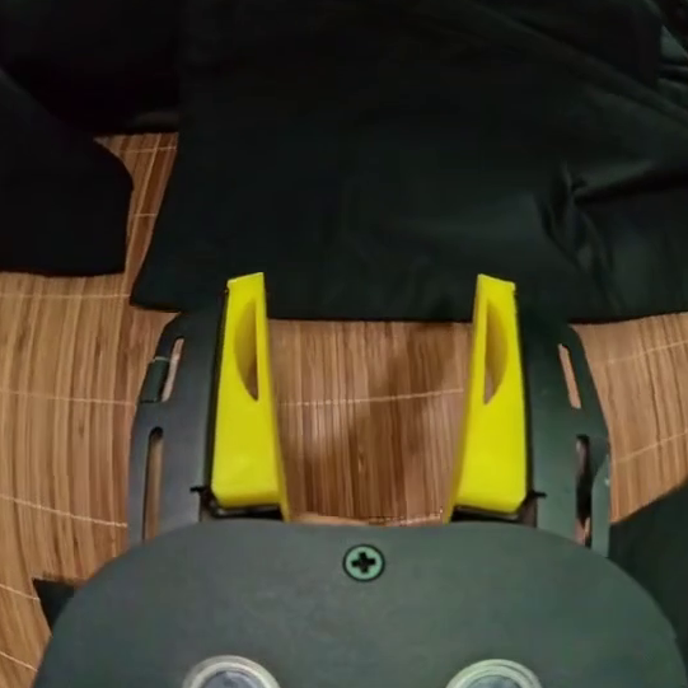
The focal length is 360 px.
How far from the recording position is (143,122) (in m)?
0.191

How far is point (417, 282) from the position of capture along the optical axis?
197mm

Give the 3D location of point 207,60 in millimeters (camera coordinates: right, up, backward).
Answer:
(-88, 169, -167)

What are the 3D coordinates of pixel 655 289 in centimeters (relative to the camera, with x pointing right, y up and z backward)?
(23.5, 3.2, -20.7)

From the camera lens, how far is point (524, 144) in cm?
20.0

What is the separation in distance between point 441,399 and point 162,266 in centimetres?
17.0

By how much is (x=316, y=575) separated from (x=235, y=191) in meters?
0.195

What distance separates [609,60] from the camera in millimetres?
189

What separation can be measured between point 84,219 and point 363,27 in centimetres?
19.8

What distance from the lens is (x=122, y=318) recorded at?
181 millimetres

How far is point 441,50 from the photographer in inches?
6.39

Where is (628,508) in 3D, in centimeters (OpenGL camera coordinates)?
(17.6, -11.3, -17.4)

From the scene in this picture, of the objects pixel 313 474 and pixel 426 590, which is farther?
pixel 313 474

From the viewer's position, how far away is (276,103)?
0.615ft

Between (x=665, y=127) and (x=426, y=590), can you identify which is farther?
(x=665, y=127)

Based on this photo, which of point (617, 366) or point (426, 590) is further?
point (617, 366)

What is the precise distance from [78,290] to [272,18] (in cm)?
19.7

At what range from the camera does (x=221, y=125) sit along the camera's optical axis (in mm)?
188

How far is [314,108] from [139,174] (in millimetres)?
122

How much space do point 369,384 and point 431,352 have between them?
3.8 centimetres

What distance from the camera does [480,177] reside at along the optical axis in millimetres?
205
